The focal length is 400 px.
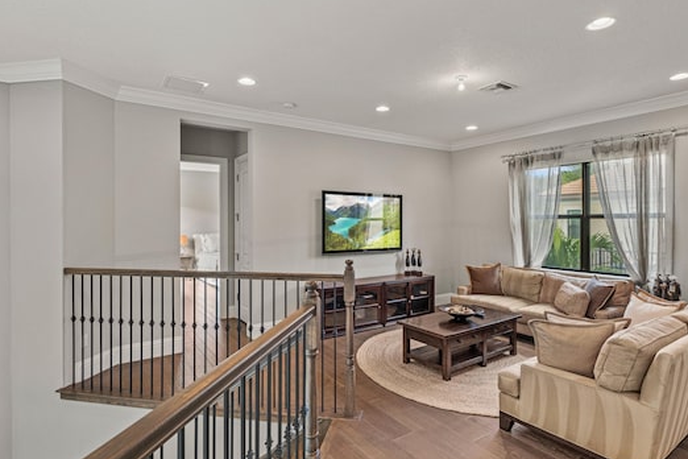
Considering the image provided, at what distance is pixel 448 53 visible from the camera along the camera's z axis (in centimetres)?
321

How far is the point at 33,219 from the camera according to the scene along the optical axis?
3.52 metres

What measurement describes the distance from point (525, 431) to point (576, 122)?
400cm

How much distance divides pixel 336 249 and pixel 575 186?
3.28m

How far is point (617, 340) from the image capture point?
2.29 m

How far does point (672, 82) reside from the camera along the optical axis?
3.89 metres

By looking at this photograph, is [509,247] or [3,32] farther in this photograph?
[509,247]

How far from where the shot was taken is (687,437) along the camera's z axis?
9.18 ft

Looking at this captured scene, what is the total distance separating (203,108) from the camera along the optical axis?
4467 mm

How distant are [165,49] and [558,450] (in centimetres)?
398

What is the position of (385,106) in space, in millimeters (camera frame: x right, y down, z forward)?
(478, -1426, 4641)

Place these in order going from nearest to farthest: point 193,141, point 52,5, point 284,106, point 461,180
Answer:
point 52,5 → point 284,106 → point 193,141 → point 461,180

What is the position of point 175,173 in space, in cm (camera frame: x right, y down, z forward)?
(-182, -61, 436)

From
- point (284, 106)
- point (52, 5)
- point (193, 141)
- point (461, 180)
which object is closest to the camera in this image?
point (52, 5)

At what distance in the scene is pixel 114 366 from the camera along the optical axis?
396 centimetres

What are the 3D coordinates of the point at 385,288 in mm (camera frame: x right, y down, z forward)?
(558, 787, 5441)

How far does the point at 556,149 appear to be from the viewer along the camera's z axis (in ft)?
17.7

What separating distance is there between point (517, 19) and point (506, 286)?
3645 mm

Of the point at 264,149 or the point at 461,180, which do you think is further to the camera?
the point at 461,180

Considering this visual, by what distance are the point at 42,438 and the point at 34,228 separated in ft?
5.96

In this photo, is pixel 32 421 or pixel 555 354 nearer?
pixel 555 354

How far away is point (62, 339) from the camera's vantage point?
3517 mm

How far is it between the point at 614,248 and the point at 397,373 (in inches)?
126
